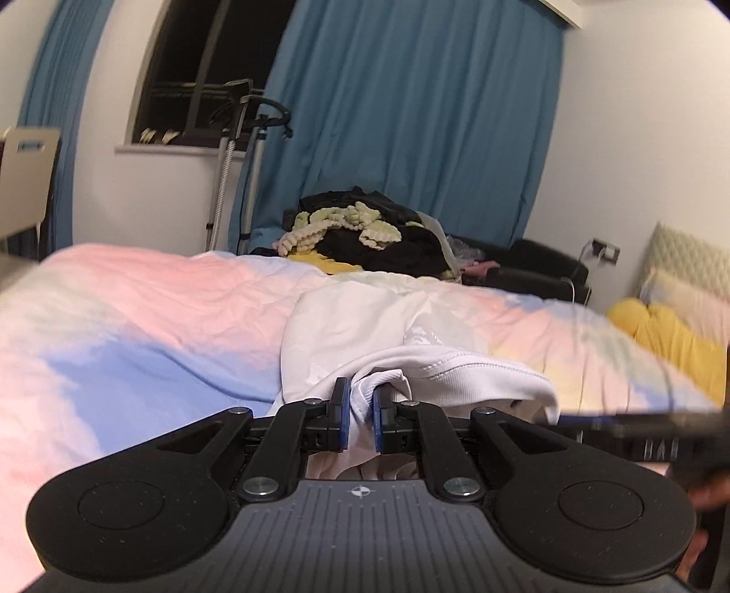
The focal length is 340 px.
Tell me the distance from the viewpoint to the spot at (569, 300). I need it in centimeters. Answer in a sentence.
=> The estimated depth of the spot at (569, 300) from the camera is 132.7 cm.
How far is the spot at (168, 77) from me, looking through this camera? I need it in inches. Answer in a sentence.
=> The spot at (168, 77) lies at roughly 50.5 in from the camera.
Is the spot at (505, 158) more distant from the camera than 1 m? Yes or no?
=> yes
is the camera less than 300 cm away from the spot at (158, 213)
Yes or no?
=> yes
